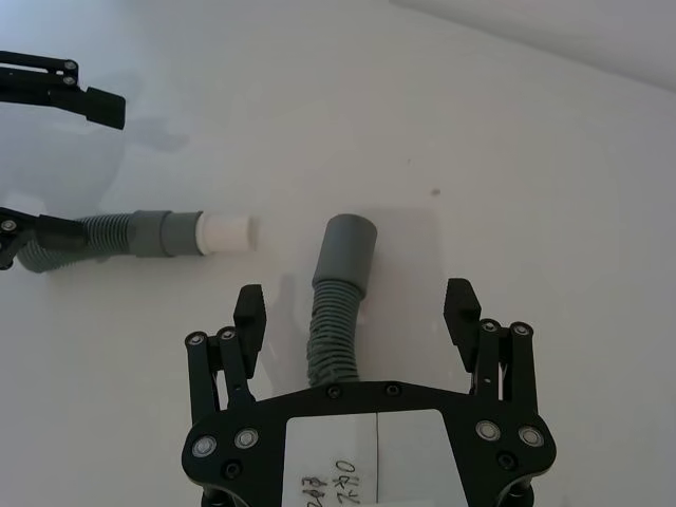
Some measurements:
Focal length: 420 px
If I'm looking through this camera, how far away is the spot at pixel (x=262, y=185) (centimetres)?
24.1 centimetres
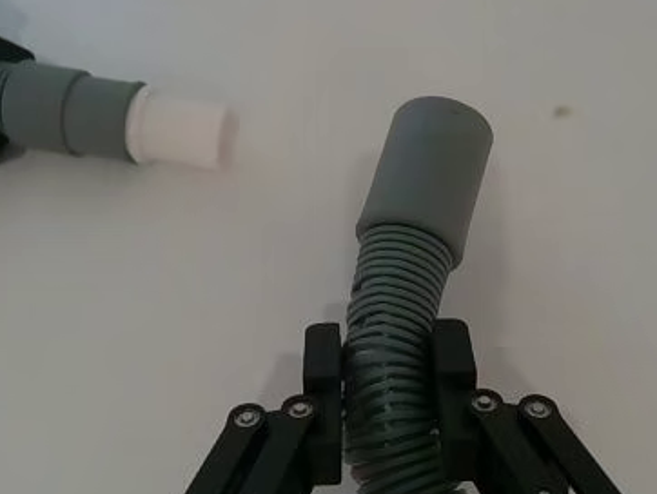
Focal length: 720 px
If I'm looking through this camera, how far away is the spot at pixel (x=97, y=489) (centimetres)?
16.7 centimetres
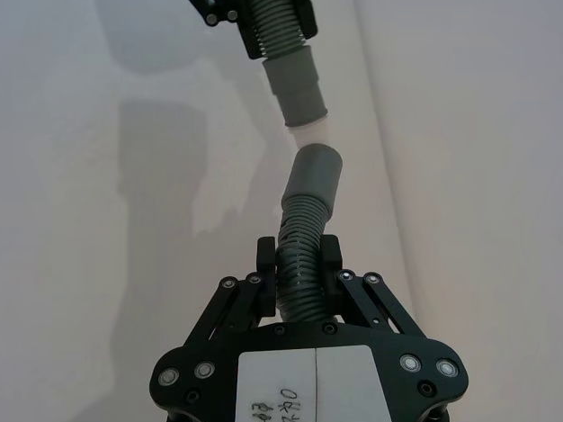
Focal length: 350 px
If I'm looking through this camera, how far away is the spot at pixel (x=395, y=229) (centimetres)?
28.2 centimetres
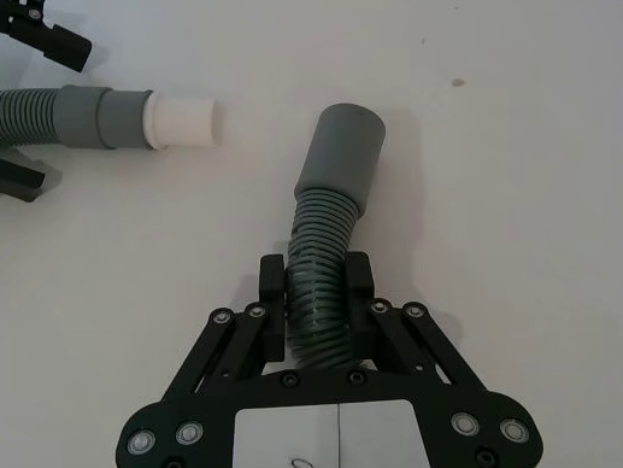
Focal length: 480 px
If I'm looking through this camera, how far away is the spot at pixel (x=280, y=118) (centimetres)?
19.2 centimetres
